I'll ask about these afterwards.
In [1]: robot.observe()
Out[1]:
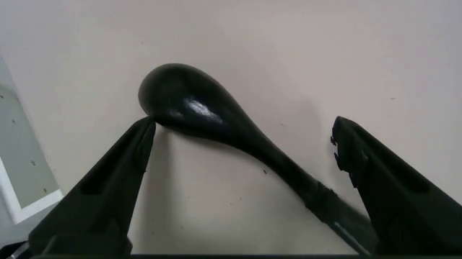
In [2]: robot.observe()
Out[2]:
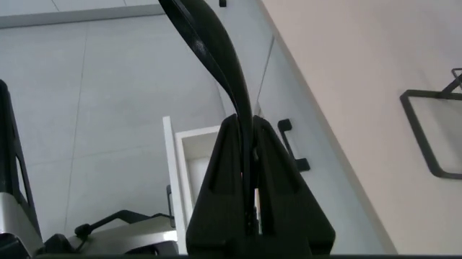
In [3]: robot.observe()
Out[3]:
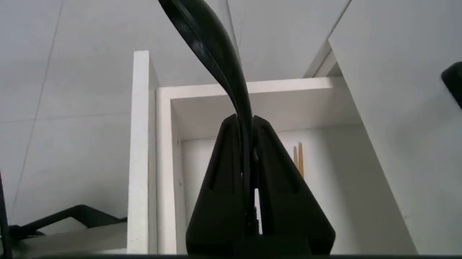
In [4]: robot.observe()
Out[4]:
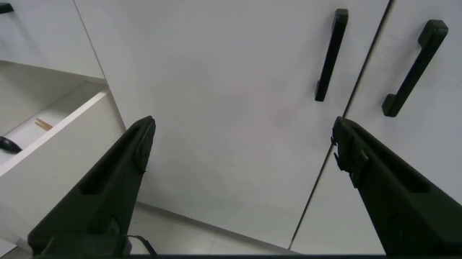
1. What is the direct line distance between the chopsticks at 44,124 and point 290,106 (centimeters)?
60.1
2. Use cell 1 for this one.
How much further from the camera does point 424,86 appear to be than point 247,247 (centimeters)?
4.4
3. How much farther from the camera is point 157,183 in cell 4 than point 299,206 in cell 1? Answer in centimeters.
47.8
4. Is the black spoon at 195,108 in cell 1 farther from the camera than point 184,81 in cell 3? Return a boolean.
False
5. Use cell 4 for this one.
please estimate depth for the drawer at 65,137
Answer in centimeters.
39.3
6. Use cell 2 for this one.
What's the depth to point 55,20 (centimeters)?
152.3
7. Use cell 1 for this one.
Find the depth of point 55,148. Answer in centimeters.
12.9
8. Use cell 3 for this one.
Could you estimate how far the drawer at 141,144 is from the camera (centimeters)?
22.4
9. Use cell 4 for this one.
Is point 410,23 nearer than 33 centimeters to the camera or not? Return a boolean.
True
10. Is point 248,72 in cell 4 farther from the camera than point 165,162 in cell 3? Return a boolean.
True
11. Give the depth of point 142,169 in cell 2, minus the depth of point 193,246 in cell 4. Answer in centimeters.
40.9
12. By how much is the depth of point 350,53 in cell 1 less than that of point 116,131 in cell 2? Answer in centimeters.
99.7
